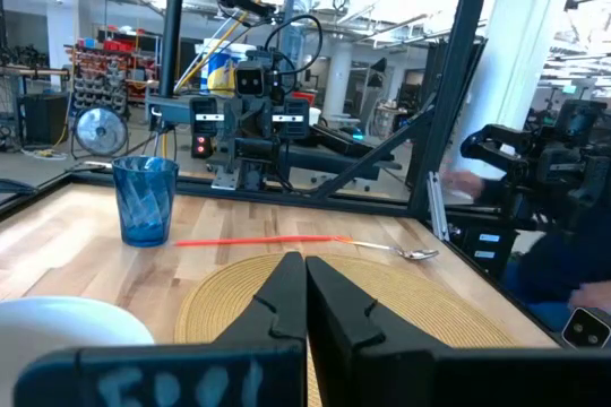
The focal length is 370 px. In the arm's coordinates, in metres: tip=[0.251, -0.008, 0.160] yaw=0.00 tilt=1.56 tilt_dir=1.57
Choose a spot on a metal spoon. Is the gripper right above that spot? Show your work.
Metal spoon: pixel (413, 254)
Spot straight below the gripper: below the image
Gap right in the image ~ 0.185 m
Gap up in the image ~ 0.323 m
Image right, in the arm's axes = (cos(yaw), sin(yaw)) = (cos(0.00), sin(0.00)) = (1.000, 0.000)
Image up, in the arm's axes = (-sin(yaw), cos(yaw)) = (0.000, 1.000)
Move = gap right * image right + gap up * image up = 0.185 * (1.000, 0.000) + 0.323 * (0.000, 1.000) = (0.185, 0.323) m
Goal = tip + move = (0.251, -0.008) + (0.185, 0.323) = (0.436, 0.315) m
Length of the move = sqrt(0.185**2 + 0.323**2) = 0.372 m
Lined up (within 0.02 m)? 0.372 >= 0.02, so no
